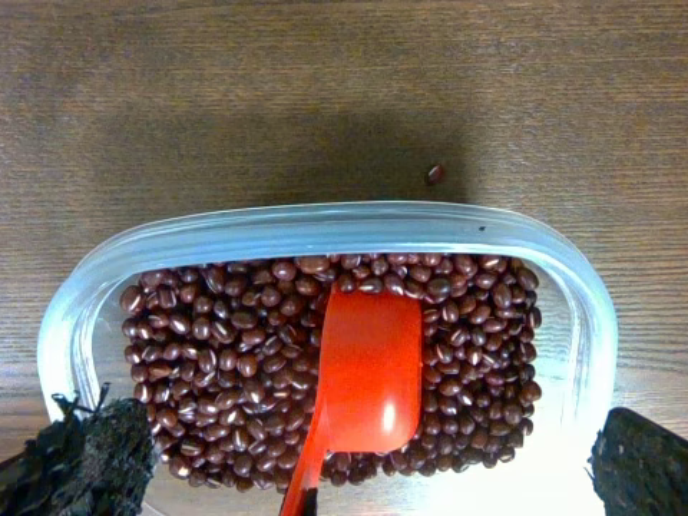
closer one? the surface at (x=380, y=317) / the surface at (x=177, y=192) Closer: the surface at (x=380, y=317)
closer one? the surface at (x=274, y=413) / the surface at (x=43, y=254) Closer: the surface at (x=274, y=413)
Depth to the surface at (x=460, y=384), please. The depth is 16.0 cm.
